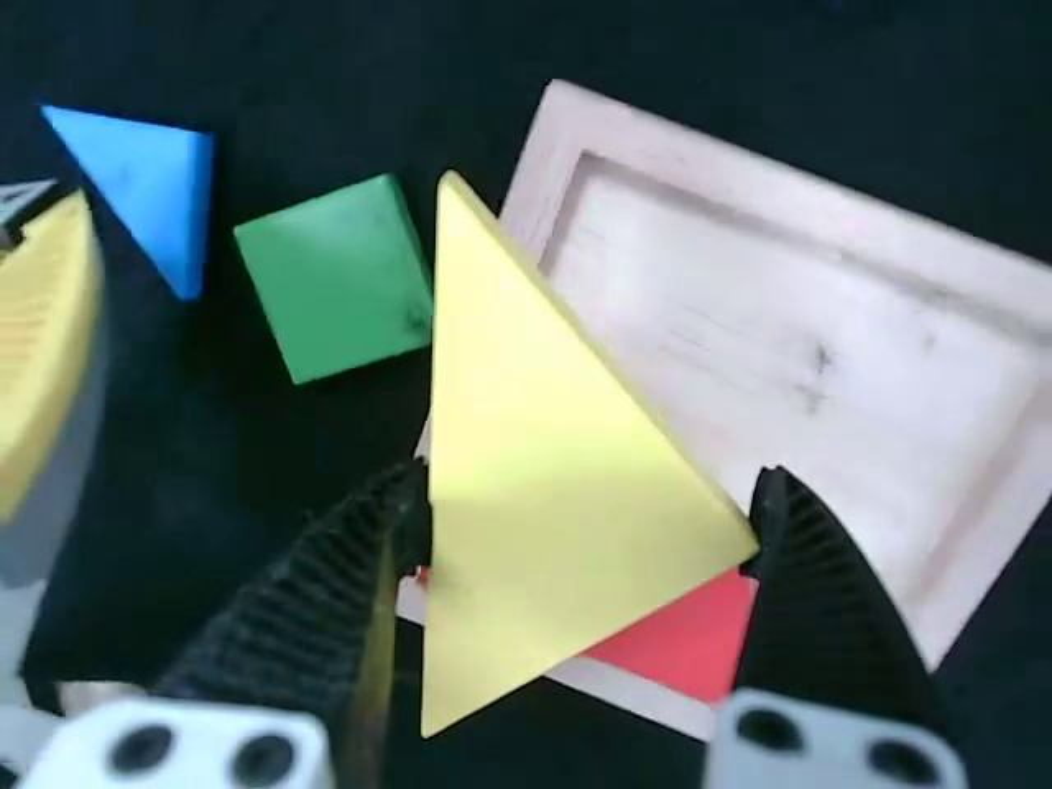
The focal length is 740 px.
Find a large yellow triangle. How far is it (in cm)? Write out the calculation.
Position in the image: (543, 493)
Edges: (429, 454), (692, 461)
Apparent size = √((692 - 429)² + (461 - 454)²) = 263 px
Real size ≈ 4.1 cm
Depth = focal length × real size / apparent size = 740 × 4.1 / 263 = 11.5 cm
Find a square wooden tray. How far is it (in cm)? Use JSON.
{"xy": [789, 329], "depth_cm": 15.0}
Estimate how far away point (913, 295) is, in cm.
14.5
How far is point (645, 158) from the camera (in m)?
0.14
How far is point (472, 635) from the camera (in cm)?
13.1
